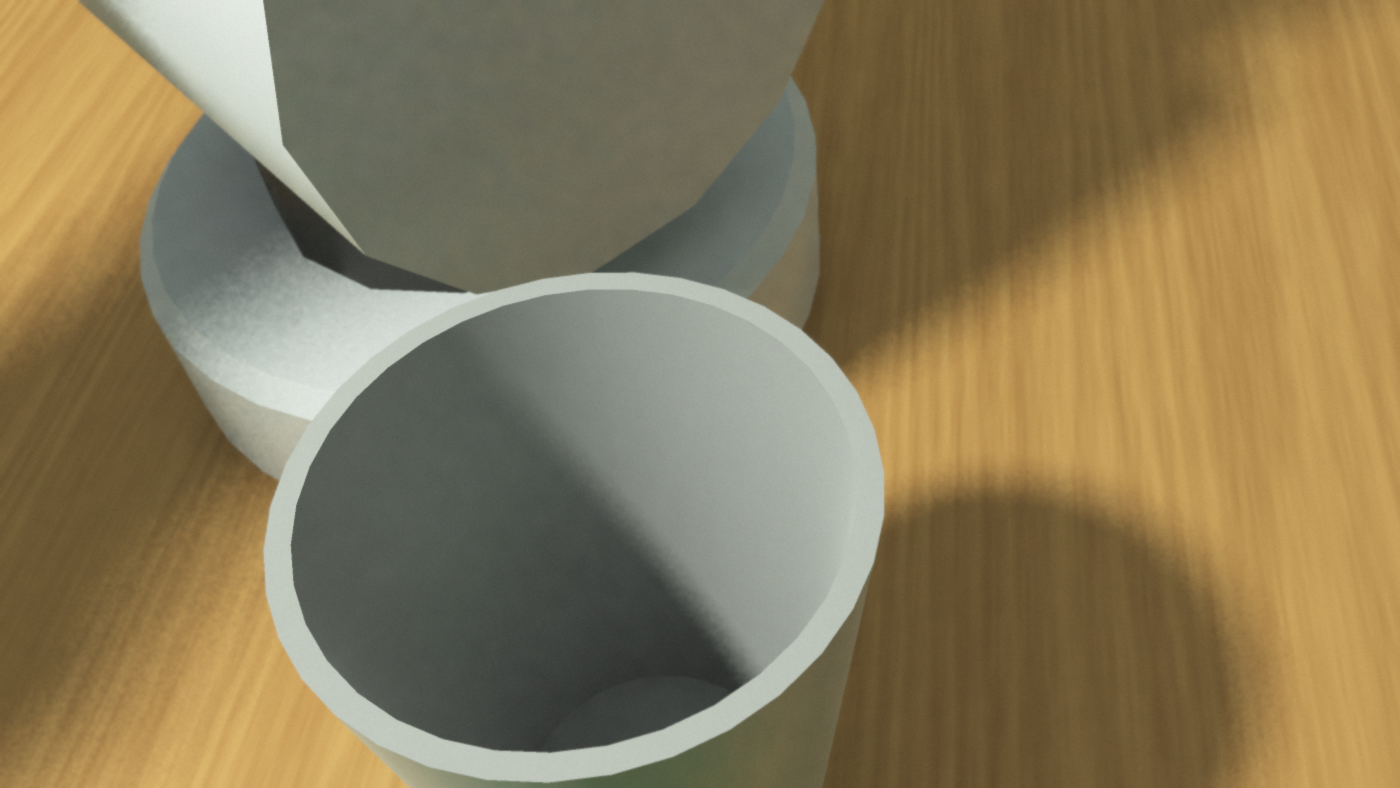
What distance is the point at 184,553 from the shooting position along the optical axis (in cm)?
25.5

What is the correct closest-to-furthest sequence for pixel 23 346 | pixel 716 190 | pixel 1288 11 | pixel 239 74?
pixel 239 74
pixel 716 190
pixel 23 346
pixel 1288 11

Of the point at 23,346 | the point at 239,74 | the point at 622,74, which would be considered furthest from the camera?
the point at 23,346

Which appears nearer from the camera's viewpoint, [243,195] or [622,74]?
[622,74]

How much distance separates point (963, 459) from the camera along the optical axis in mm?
251

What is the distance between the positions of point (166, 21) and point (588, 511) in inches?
3.55

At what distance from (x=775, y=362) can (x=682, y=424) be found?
0.078 ft

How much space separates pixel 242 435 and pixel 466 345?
101 millimetres

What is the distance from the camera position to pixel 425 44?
0.178 meters

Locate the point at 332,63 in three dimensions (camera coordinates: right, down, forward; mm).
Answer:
(-47, -42, 170)

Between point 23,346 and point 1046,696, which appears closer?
point 1046,696

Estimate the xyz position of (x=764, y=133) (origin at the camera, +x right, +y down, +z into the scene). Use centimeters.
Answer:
(1.3, -5.1, 26.5)

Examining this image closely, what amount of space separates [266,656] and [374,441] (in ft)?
0.297

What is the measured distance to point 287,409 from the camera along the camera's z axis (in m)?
0.233

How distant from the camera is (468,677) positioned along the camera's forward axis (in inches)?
7.60

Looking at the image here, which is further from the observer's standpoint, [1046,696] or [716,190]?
[716,190]

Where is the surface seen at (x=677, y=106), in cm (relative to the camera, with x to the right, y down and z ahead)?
(-0.4, -4.7, 21.8)

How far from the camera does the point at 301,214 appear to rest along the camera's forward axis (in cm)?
24.2

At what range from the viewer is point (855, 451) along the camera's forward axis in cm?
14.9

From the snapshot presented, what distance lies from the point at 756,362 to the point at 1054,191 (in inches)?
6.08

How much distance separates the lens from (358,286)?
24.7 centimetres

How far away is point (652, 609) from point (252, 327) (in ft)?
0.302

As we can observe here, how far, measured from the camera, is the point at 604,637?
21.4cm
